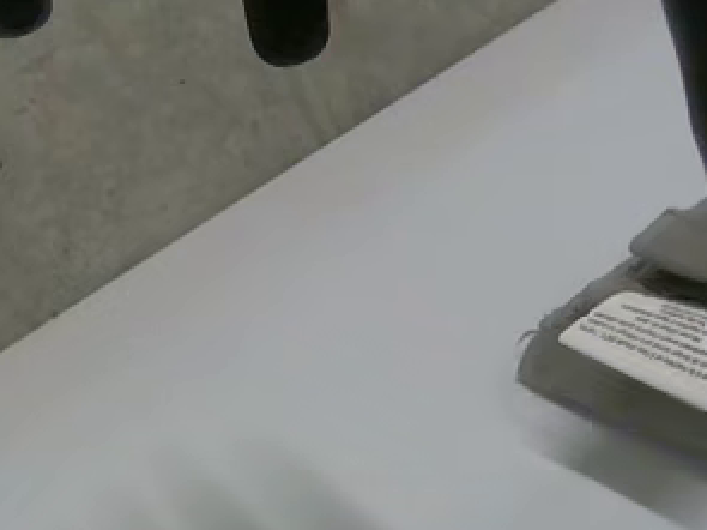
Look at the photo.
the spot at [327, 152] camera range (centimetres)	65
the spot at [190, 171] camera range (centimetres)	62
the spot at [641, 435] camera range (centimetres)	28
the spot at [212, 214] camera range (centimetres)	63
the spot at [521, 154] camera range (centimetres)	48
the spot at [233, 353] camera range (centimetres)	43
